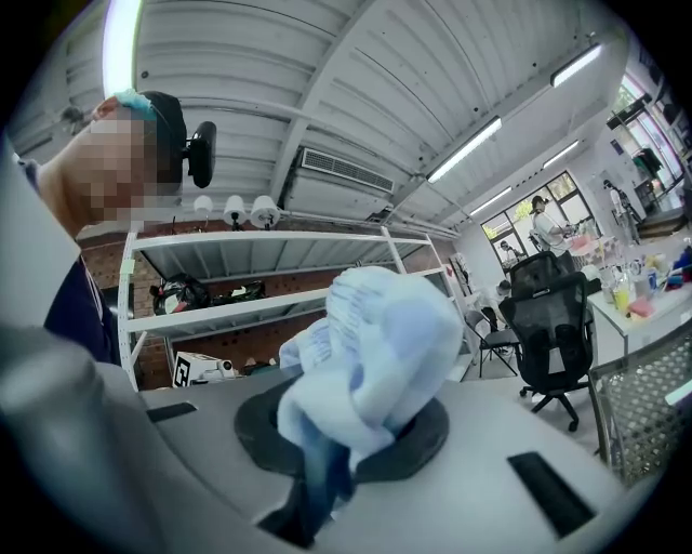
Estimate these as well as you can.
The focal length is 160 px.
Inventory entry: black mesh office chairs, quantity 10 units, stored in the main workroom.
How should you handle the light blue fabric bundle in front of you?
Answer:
Pinch it firmly by a fold and lift it slowly so it doesn't slip or snag.
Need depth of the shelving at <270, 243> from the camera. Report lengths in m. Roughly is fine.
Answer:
1.0 meters.
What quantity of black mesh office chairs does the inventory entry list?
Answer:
10 units
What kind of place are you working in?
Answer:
You are in an indoor workshop or lab-like room with shelves, desks and office chairs.
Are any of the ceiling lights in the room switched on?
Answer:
Yes, they are lit.
